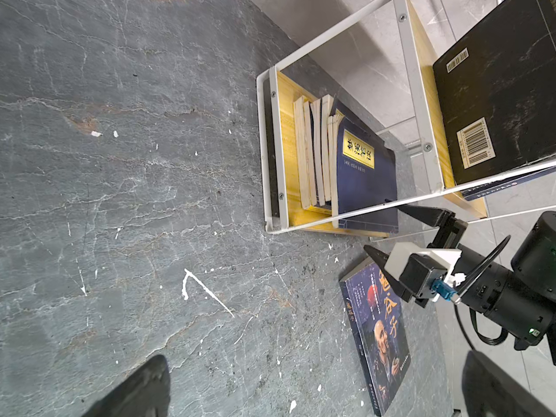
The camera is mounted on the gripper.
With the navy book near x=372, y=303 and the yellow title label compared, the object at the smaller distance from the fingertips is the yellow title label.
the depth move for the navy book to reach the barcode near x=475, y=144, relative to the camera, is closer
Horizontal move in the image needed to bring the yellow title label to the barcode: right.
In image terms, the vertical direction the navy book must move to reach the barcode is up.
